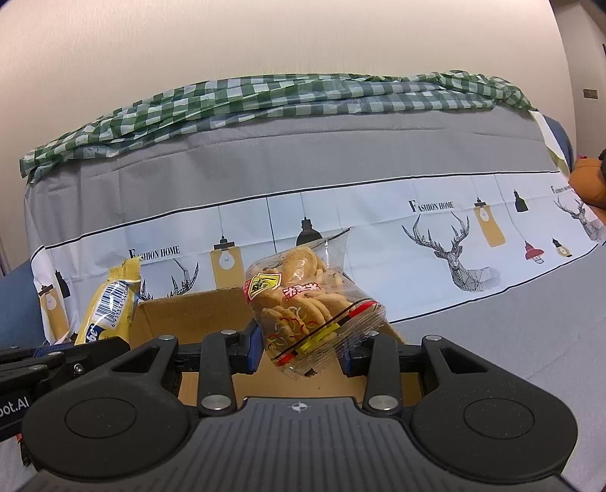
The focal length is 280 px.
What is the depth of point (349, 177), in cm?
58.4
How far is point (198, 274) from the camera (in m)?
0.538
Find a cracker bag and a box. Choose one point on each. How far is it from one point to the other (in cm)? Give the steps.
Cracker bag: pixel (308, 306), depth ≈ 11.4 cm
Box: pixel (190, 316), depth ≈ 34.8 cm
Gap in the image plane ≈ 16.0 cm
Depth gap = 34.8 - 11.4 = 23.4 cm
Distance = sqrt(gap in the image plane^2 + depth gap^2) = sqrt(16.0^2 + 23.4^2) = 28.3 cm
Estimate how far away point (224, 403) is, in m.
0.054
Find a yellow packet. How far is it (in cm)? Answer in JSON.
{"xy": [110, 311], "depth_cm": 13.1}
